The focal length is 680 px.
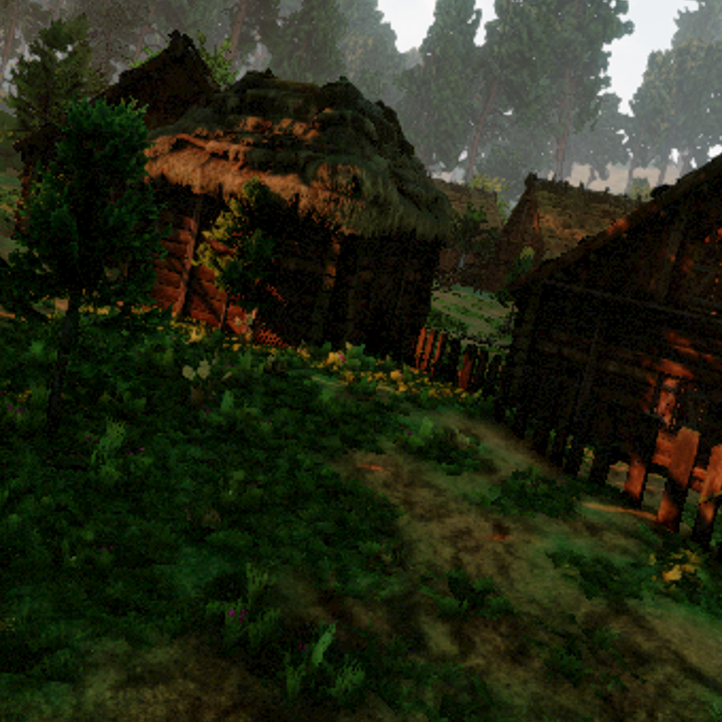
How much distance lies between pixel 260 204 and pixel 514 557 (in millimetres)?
9904

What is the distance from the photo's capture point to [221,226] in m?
14.4

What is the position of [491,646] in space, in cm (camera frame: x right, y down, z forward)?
(100, 215, 554)

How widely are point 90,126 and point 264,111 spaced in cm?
1048

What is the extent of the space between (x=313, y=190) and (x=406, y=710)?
11458 mm

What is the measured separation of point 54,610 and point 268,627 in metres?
1.46

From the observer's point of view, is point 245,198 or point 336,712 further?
point 245,198

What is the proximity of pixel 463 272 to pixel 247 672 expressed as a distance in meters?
38.7

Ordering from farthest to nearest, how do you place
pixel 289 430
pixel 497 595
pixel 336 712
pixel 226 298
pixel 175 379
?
1. pixel 226 298
2. pixel 175 379
3. pixel 289 430
4. pixel 497 595
5. pixel 336 712

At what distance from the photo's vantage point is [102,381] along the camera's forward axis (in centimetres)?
934

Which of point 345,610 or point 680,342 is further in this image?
point 680,342

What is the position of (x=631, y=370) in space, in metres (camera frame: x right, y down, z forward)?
(6.48, 0.12, 16.47)

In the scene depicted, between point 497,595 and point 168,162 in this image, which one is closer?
point 497,595

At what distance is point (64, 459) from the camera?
6892 mm

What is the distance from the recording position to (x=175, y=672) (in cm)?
454

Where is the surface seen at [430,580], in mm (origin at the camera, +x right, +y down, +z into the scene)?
(608, 1898, 6304)

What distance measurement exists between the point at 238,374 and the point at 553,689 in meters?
6.66

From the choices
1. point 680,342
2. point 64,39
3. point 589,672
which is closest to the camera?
point 589,672

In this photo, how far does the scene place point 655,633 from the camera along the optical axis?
600 centimetres

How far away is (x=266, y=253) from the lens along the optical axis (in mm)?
14477

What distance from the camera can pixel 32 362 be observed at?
924 cm

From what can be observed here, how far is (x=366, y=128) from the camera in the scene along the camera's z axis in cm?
1571

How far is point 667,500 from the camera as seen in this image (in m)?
8.82
